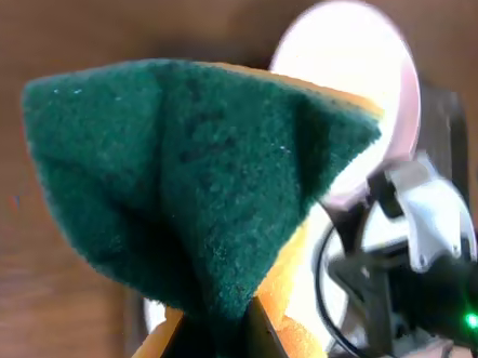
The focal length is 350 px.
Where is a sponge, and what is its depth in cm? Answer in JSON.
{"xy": [196, 194], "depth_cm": 7.6}
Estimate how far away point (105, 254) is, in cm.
7.7
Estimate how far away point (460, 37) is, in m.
0.473
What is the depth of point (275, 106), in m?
0.076
